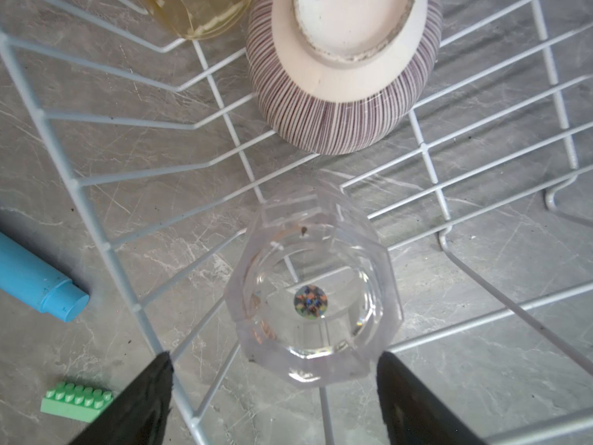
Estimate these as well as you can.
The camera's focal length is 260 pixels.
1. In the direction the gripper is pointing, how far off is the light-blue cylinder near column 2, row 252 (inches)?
4.7 in
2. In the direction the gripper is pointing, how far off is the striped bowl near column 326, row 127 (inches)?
3.2 in
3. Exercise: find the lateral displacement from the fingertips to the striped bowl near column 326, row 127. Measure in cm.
2.9 cm right
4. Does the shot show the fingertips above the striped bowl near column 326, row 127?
no
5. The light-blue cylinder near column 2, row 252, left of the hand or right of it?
left
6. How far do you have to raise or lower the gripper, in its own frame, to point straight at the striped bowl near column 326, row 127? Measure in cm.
6.8 cm up
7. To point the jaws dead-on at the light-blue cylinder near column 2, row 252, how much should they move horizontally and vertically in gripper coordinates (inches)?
8.8 in left, then 1.1 in down
